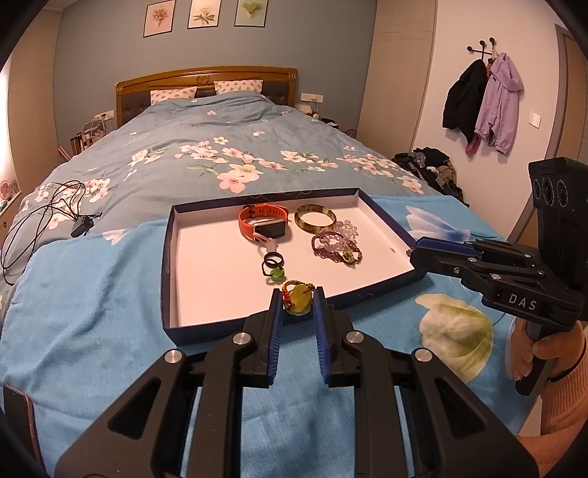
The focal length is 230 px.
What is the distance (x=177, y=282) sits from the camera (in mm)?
215

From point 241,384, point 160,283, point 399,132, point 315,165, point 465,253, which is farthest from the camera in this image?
point 399,132

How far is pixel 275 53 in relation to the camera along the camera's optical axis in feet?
5.47

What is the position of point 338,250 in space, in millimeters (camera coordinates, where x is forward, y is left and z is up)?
(274, -51, -16)

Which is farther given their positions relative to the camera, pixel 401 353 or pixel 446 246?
pixel 446 246

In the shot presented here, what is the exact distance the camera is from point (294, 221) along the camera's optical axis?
0.32 m

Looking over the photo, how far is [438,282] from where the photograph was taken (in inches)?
10.14

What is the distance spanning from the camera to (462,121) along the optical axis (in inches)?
42.49

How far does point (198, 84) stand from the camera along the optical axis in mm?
1568

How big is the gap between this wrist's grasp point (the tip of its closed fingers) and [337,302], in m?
0.08

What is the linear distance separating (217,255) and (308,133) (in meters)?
1.08

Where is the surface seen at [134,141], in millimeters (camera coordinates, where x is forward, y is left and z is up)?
(775, 747, 440)

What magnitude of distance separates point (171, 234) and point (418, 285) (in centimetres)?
31.1

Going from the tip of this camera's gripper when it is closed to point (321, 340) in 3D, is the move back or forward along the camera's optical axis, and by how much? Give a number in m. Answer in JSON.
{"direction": "back", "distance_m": 0.048}

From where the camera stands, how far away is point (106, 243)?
0.23 meters

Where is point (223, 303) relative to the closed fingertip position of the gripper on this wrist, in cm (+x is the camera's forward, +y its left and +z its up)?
(7.5, 7.1, -3.0)

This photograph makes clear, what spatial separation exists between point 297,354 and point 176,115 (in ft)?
5.61

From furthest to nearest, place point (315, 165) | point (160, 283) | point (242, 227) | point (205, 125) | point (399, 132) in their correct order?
1. point (399, 132)
2. point (205, 125)
3. point (315, 165)
4. point (242, 227)
5. point (160, 283)

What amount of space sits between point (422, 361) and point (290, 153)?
896mm

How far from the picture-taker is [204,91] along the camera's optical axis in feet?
5.21

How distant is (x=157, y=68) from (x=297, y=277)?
2363mm

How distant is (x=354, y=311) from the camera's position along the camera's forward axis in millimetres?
216

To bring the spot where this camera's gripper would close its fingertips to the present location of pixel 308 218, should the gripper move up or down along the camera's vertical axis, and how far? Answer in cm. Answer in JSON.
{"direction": "up", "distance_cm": 6.1}

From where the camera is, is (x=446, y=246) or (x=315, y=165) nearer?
(x=446, y=246)

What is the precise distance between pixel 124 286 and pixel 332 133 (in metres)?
1.24

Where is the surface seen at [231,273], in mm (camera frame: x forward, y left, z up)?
(236, 70, -39)

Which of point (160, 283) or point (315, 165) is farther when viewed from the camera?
point (315, 165)
